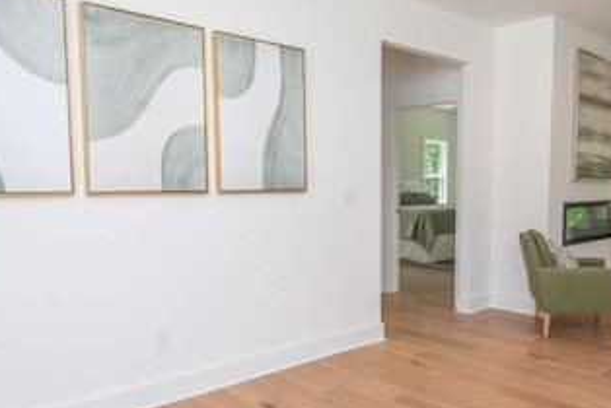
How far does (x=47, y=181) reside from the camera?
2.90 m

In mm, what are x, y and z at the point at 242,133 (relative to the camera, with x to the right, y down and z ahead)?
(-353, -435, 3464)

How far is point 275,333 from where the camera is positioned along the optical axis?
3682mm

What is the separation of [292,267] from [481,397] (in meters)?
1.50

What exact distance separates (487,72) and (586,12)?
1.04m

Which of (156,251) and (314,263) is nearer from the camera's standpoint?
(156,251)

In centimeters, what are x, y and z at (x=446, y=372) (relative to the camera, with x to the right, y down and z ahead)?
(96, 114, 349)

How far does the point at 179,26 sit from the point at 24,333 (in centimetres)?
177

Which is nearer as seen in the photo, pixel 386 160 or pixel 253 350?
pixel 253 350

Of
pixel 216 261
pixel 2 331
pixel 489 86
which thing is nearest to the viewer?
pixel 2 331

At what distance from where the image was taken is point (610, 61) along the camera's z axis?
5.29 m

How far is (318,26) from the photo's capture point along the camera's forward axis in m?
3.78

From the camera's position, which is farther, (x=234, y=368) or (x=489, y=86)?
(x=489, y=86)

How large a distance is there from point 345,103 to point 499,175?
6.80ft

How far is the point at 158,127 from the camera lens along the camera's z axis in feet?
10.4

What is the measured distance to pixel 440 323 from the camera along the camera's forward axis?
4665mm

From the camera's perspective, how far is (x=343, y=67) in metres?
3.93

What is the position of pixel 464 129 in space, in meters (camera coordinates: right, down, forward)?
(1.55, -0.72, 5.01)

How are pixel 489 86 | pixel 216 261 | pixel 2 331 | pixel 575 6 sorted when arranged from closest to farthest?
1. pixel 2 331
2. pixel 216 261
3. pixel 575 6
4. pixel 489 86

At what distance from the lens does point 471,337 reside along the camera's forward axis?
423 centimetres

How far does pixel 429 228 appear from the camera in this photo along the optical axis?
7.58m

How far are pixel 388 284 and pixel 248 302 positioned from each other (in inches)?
114

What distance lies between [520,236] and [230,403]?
282 centimetres
